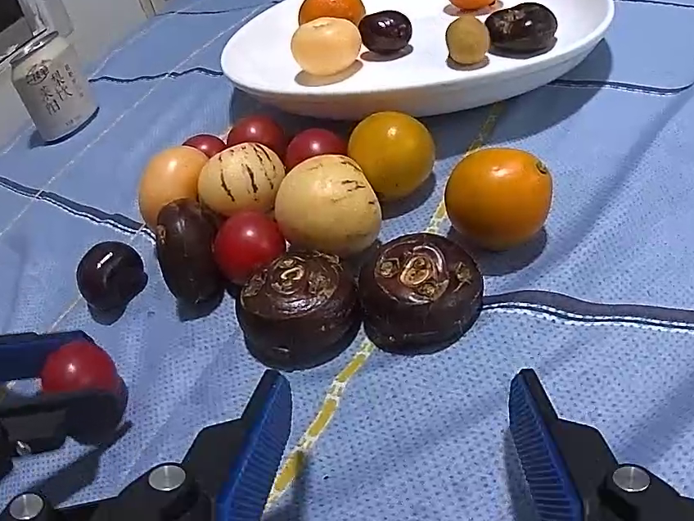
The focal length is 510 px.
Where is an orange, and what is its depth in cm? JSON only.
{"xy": [497, 192], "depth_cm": 16.8}
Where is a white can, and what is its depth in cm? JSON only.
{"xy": [56, 96], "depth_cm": 34.8}
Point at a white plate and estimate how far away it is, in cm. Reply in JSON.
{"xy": [574, 0], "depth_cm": 30.3}
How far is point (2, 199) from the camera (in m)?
0.324
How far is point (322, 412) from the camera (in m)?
0.153
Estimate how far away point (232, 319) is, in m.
0.189
